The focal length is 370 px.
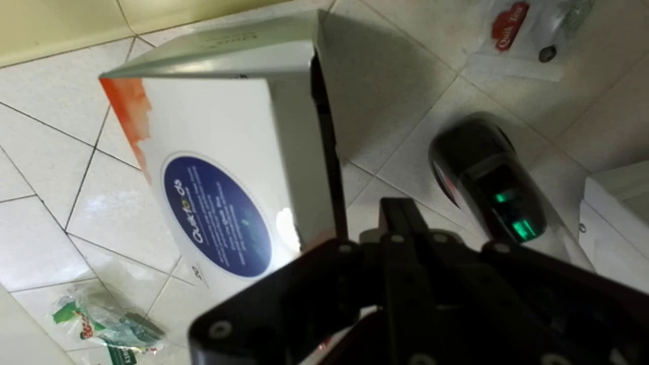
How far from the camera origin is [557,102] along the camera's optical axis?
30.0 centimetres

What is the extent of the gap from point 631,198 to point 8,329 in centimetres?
64.7

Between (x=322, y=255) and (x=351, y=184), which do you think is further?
(x=351, y=184)

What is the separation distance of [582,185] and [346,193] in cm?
21.7

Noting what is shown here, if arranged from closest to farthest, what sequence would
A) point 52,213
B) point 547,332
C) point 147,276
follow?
point 547,332
point 52,213
point 147,276

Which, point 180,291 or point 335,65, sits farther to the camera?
point 180,291

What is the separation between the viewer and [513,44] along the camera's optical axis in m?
0.27

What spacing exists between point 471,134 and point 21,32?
1.081 feet

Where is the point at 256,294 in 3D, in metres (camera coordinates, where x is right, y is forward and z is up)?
(-0.019, 0.098, -0.029)

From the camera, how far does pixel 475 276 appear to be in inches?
3.88

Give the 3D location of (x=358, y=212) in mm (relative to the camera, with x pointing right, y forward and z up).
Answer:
(30, 356, -27)

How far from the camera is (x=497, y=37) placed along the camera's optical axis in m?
0.27

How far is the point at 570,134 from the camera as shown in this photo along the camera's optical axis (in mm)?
314

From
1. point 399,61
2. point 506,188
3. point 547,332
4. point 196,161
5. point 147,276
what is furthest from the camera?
point 147,276

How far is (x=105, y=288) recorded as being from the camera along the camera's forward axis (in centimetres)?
40.8

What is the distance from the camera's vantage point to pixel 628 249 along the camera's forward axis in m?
0.28

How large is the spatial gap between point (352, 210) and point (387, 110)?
0.10 meters

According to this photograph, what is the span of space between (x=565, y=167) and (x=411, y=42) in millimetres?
183

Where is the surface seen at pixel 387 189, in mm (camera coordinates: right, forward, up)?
(55, 342, -5)

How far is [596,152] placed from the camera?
324 millimetres

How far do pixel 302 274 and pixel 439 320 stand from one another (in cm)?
4.0

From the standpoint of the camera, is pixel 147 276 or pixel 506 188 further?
pixel 147 276

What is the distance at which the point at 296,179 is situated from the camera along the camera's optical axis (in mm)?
149
